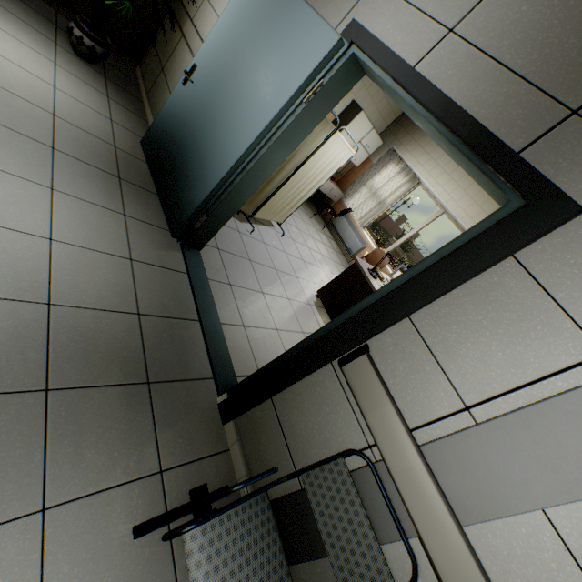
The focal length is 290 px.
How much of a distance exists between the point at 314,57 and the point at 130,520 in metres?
2.88

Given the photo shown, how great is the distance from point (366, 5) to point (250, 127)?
108cm

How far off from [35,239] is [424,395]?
7.76 ft

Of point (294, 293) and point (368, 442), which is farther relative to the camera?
point (294, 293)

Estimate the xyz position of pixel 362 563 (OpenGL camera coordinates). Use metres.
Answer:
(0.31, -1.18, -1.26)

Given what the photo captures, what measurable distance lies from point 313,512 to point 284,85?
2665 mm

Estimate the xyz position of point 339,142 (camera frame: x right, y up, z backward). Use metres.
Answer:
(0.62, 1.90, -3.71)

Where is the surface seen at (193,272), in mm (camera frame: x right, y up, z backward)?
(-897, 171, -2670)

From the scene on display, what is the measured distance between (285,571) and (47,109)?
147 inches

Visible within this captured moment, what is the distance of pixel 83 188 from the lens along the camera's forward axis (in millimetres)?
2316

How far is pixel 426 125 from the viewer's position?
5.21 ft

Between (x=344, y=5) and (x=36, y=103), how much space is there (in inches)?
103

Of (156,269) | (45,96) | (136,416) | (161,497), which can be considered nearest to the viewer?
(161,497)

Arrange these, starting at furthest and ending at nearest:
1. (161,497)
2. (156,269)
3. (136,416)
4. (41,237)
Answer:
(156,269)
(41,237)
(136,416)
(161,497)

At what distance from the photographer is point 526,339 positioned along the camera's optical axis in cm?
113

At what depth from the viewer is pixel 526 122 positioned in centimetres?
126

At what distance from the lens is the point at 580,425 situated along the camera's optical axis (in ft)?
3.25

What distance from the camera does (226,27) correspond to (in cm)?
258

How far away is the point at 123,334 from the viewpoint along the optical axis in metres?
1.86

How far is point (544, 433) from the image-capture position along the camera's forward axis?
1039 mm

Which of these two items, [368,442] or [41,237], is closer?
[368,442]

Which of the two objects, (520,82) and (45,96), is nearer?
(520,82)

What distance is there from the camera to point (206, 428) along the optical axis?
6.26 ft
